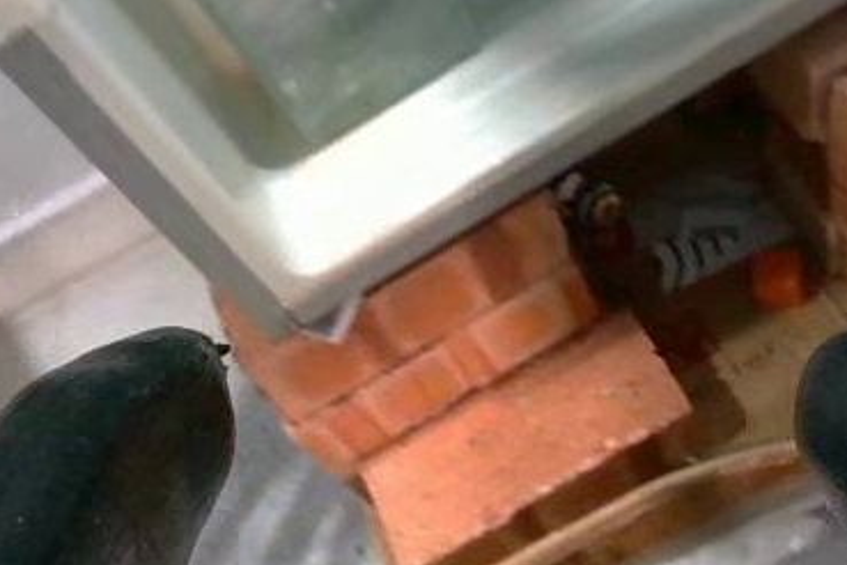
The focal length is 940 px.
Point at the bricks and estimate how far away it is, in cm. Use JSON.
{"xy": [517, 439], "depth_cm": 56.5}
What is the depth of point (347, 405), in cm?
56.3
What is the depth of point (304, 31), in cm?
46.5
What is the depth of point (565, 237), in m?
0.537
